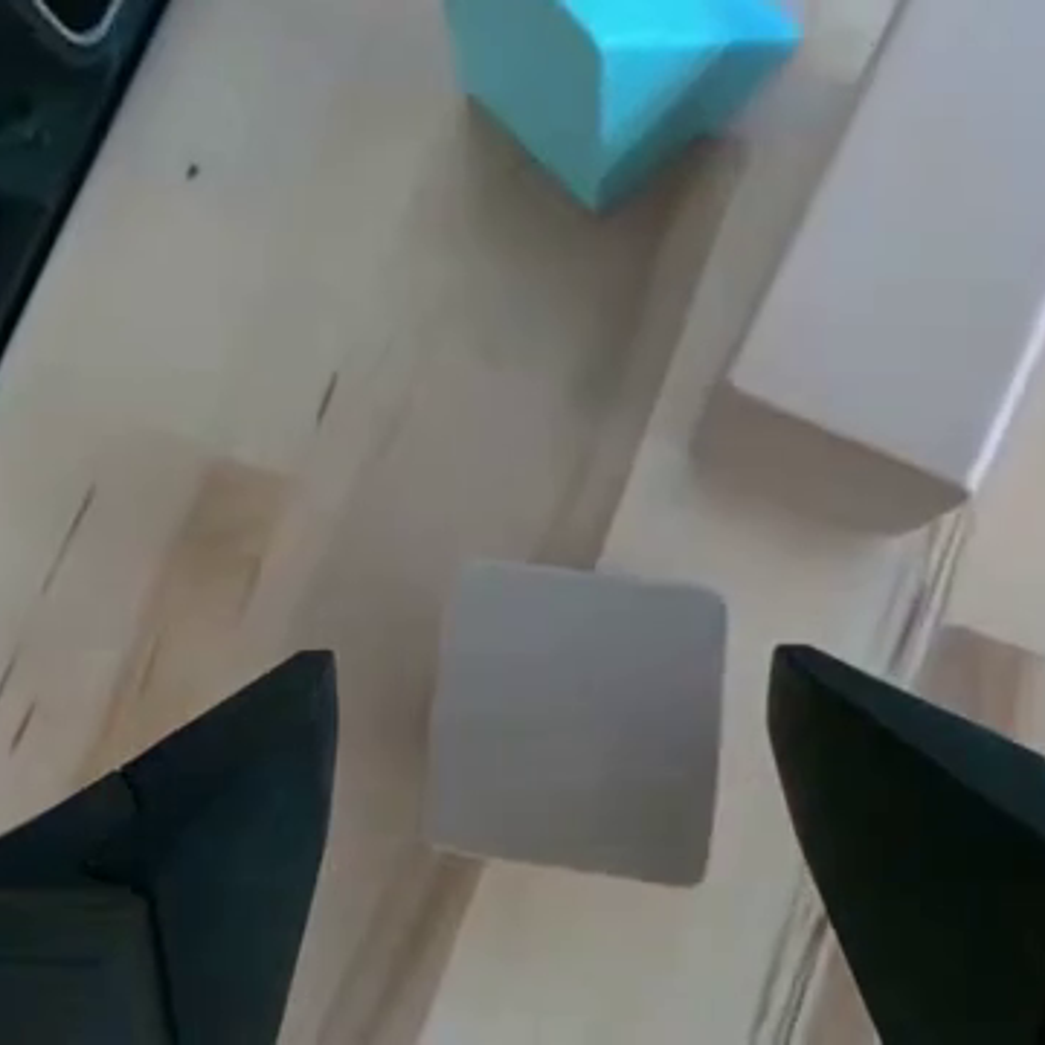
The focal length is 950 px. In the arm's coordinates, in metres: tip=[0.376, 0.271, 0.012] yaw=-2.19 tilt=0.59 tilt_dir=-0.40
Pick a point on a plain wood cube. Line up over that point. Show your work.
Plain wood cube: at (579, 721)
Spot straight below the gripper: (564, 684)
Offset right in the picture ≈ 0.002 m
Offset up in the picture ≈ -0.005 m
Picture right, in the arm's axes = (cos(yaw), sin(yaw)) = (cos(-2.19), sin(-2.19)) = (-0.580, -0.814)
Picture up, in the arm's axes = (-sin(yaw), cos(yaw)) = (0.814, -0.580)
Move = offset right × picture right + offset up × picture up = 0.002 × (-0.580, -0.814) + (-0.005) × (0.814, -0.580) = (-0.005, 0.001) m
Goal = tip + move = (0.376, 0.271) + (-0.005, 0.001) = (0.371, 0.272) m
Length of the move = √((-0.005)² + 0.001²) = 0.005 m
Lined up before moving (within 0.02 m)? 0.005 < 0.02, so yes
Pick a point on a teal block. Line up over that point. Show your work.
Teal block: at (625, 71)
Spot straight below the gripper: (564, 684)
Offset right in the picture ≈ 0.009 m
Offset up in the picture ≈ 0.065 m
Picture right, in the arm's axes = (cos(yaw), sin(yaw)) = (cos(-2.19), sin(-2.19)) = (-0.580, -0.814)
Picture up, in the arm's axes = (-sin(yaw), cos(yaw)) = (0.814, -0.580)
Move = offset right × picture right + offset up × picture up = 0.009 × (-0.580, -0.814) + 0.065 × (0.814, -0.580) = (0.048, -0.045) m
Goal = tip + move = (0.376, 0.271) + (0.048, -0.045) = (0.424, 0.226) m
Length of the move = √(0.048² + (-0.045)²) = 0.066 m
Lined up before moving (within 0.02 m)? 0.066 ≥ 0.02, so no
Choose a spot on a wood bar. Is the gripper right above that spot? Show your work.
Wood bar: at (968, 248)
Spot straight below the gripper: (564, 684)
Offset right in the picture ≈ 0.044 m
Offset up in the picture ≈ 0.045 m
Picture right, in the arm's axes = (cos(yaw), sin(yaw)) = (cos(-2.19), sin(-2.19)) = (-0.580, -0.814)
Picture up, in the arm's axes = (-sin(yaw), cos(yaw)) = (0.814, -0.580)
Move = offset right × picture right + offset up × picture up = 0.044 × (-0.580, -0.814) + 0.045 × (0.814, -0.580) = (0.011, -0.062) m
Goal = tip + move = (0.376, 0.271) + (0.011, -0.062) = (0.387, 0.209) m
Length of the move = √(0.011² + (-0.062)²) = 0.063 m
Lined up (within 0.02 m)? 0.063 ≥ 0.02, so no
